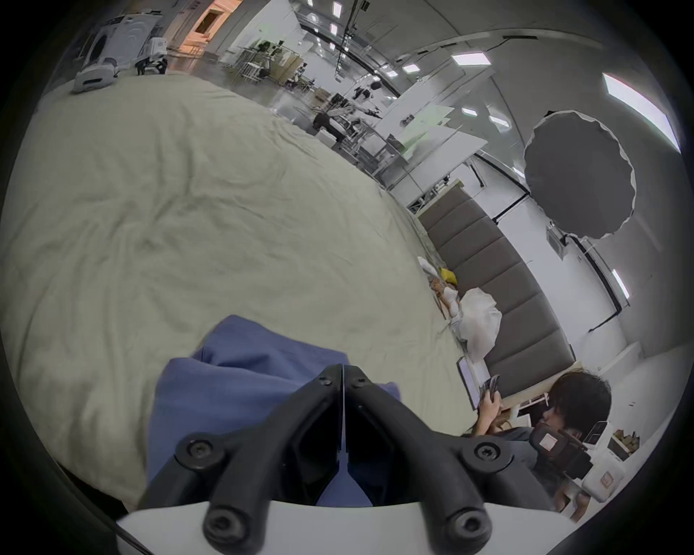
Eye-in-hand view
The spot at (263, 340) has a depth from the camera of 19.0 centimetres.
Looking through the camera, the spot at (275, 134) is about 53.0 centimetres away.
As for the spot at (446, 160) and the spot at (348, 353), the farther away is the spot at (446, 160).
